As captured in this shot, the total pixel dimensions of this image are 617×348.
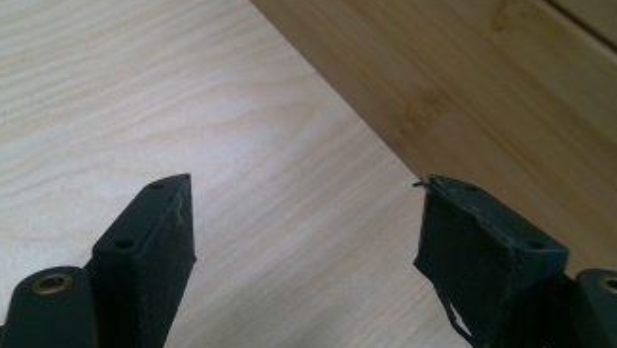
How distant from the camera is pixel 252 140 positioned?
0.155m

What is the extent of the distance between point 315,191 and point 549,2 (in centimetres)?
8.5

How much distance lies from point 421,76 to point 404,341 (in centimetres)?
8.3

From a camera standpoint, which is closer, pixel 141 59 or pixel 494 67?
pixel 494 67

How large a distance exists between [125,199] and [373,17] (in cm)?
10.3

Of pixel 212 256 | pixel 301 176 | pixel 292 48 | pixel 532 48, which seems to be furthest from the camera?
pixel 292 48

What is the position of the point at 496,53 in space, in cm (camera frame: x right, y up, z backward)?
(4.9, 3.1, -11.2)

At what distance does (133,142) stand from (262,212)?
54 millimetres

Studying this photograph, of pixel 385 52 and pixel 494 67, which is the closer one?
pixel 494 67

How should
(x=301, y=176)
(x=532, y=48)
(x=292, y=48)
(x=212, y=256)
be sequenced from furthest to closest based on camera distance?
(x=292, y=48) → (x=301, y=176) → (x=212, y=256) → (x=532, y=48)

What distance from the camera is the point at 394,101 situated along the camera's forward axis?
0.150m

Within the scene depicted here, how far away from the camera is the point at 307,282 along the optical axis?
13.1 centimetres

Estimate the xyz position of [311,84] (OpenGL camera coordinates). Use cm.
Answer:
(0.1, 3.8, -17.4)

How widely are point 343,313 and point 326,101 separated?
85 millimetres

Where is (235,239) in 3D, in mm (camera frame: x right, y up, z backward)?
(-24, -22, -134)

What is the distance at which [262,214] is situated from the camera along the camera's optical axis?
0.459ft

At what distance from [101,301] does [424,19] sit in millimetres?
113

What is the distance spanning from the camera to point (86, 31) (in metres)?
0.168

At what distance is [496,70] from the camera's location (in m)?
0.114

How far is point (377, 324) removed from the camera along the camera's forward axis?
0.129m

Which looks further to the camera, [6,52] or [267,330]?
[6,52]

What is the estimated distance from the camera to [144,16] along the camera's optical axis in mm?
178

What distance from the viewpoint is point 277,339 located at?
120mm
